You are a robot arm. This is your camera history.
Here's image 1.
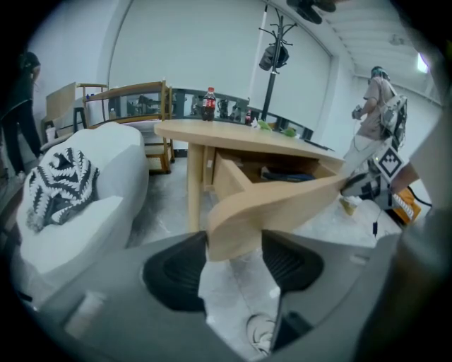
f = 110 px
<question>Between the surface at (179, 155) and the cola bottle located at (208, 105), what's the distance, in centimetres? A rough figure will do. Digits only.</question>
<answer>85</answer>
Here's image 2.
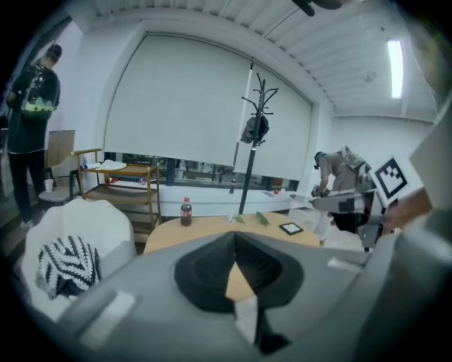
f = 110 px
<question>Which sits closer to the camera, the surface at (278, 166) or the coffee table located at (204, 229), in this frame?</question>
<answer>coffee table located at (204, 229)</answer>
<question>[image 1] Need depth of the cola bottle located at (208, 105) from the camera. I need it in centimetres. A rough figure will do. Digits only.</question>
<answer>41</answer>
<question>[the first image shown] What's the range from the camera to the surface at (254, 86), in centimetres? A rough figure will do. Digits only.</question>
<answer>109</answer>
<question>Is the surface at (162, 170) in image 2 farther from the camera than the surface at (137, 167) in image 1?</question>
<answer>yes</answer>
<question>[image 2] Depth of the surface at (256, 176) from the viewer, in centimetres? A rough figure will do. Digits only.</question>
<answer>193</answer>
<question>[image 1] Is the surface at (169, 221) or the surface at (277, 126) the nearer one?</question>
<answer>surface at (169, 221)</answer>
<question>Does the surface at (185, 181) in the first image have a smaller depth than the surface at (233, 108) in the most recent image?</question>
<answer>yes</answer>
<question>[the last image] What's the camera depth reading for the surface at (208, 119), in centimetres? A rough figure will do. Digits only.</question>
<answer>120</answer>
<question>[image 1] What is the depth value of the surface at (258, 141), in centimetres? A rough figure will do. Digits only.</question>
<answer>16</answer>
